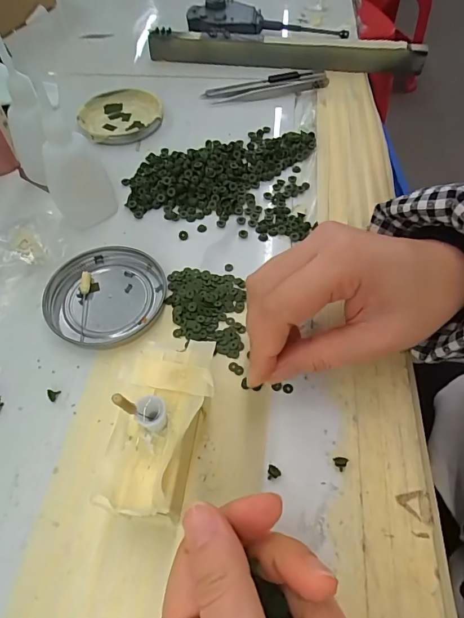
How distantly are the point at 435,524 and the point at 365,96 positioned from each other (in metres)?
0.38

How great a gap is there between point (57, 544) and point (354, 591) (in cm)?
14.2

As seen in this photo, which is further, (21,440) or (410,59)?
(410,59)

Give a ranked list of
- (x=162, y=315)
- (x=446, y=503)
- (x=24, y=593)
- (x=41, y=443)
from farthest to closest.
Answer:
(x=446, y=503)
(x=162, y=315)
(x=41, y=443)
(x=24, y=593)

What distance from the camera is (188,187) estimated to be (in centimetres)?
32.2

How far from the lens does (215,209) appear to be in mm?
320

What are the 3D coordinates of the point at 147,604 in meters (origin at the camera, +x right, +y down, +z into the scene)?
(-0.038, 0.132, 0.179)

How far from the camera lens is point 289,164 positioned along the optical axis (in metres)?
0.35

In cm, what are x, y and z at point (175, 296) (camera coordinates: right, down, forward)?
(-3.8, -0.9, 27.2)

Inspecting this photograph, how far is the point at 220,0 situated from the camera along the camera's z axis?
473mm

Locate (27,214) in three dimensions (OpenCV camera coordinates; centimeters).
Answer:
(-16.3, -7.6, 32.0)

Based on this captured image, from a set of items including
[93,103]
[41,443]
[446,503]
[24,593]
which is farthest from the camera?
[93,103]

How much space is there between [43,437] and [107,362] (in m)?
0.05

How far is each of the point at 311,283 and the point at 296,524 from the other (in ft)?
0.39

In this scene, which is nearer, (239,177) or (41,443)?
(41,443)

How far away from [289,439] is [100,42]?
51.2 cm

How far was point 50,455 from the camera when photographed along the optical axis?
8.59 inches

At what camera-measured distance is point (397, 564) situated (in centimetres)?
18.8

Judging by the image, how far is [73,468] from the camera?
0.703 ft

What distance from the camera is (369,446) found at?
0.22m

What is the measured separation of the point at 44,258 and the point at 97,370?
0.317 feet

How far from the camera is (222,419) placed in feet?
0.74
